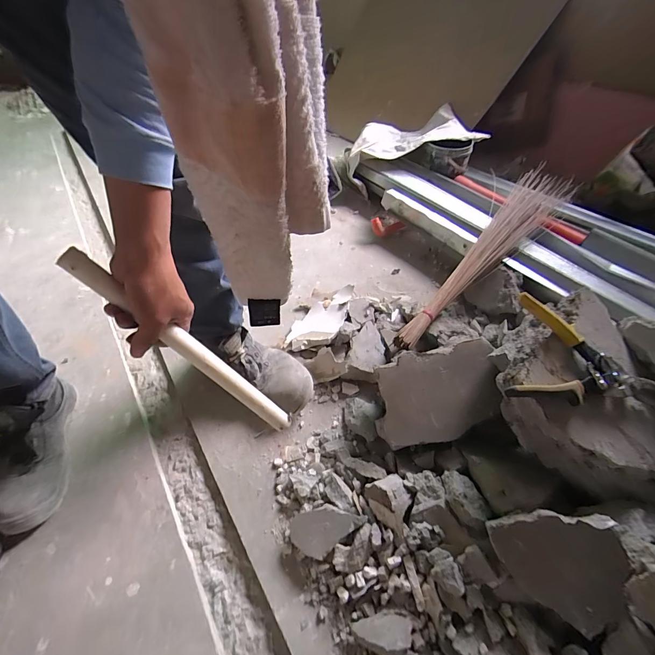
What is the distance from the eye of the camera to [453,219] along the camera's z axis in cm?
102.8

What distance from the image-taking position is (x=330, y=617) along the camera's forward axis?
1.555 ft

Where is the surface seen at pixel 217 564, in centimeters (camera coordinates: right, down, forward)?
(-17.3, 37.4, 53.5)

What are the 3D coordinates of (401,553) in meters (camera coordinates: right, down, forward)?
(0.106, 0.323, 0.485)

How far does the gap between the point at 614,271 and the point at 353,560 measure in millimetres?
892

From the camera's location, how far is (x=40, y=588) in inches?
19.61

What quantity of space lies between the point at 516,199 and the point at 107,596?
1.215 meters

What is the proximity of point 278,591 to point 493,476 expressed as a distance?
36.3 centimetres

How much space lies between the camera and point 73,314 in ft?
2.925

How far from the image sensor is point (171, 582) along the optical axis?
1.654ft

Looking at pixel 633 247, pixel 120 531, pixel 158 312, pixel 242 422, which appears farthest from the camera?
pixel 633 247

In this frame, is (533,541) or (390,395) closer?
(533,541)

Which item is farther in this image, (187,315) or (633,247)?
(633,247)

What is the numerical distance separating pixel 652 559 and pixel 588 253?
78.2 centimetres

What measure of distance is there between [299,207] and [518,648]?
57.4cm

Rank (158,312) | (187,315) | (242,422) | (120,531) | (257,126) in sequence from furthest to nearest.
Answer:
(242,422)
(120,531)
(187,315)
(158,312)
(257,126)

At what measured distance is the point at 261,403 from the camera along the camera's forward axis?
0.463 meters

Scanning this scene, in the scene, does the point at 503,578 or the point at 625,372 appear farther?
the point at 625,372

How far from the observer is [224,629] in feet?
1.582

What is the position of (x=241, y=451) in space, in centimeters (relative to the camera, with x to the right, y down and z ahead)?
(-16.3, 23.5, 64.3)

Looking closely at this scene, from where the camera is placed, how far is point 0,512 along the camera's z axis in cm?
51.2

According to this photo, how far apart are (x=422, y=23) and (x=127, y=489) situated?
209.7 cm

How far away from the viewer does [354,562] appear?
488mm
